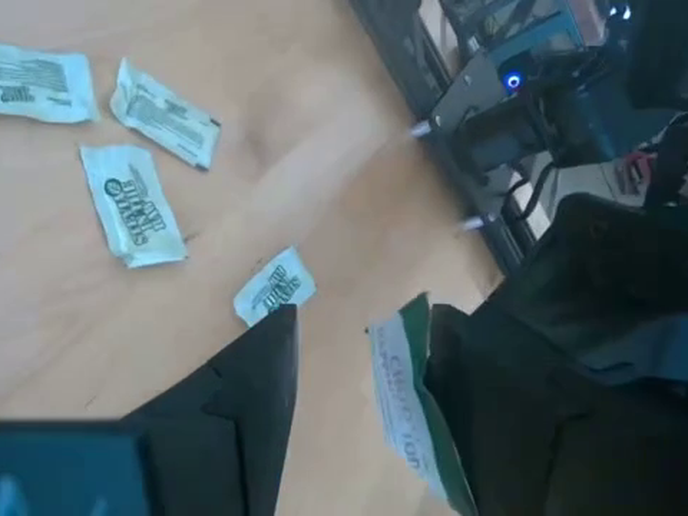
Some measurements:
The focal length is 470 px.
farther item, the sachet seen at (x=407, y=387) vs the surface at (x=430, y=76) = the surface at (x=430, y=76)
